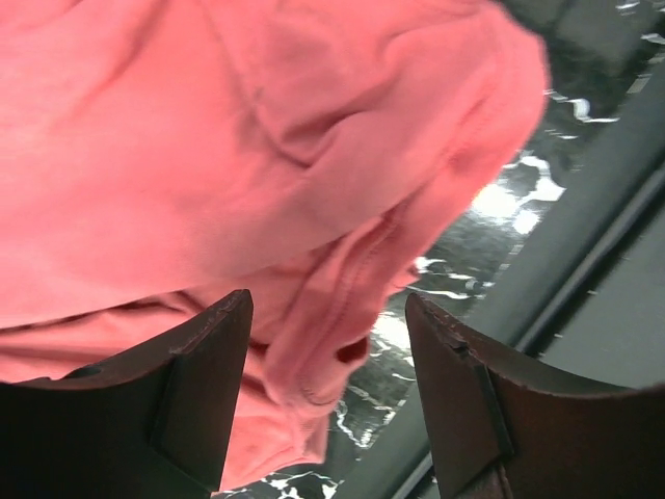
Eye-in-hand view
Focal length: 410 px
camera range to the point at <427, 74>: 6.1 in
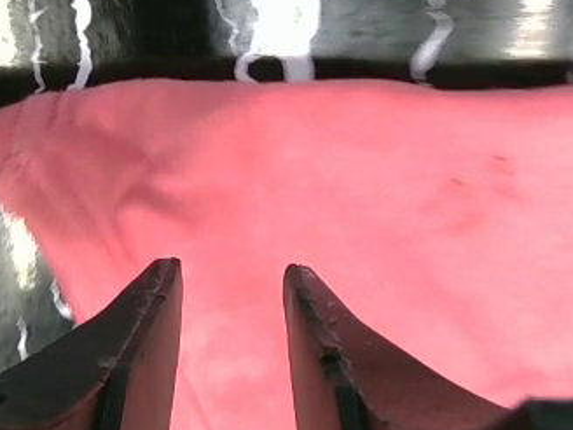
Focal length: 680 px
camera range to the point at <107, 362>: 3.4 in
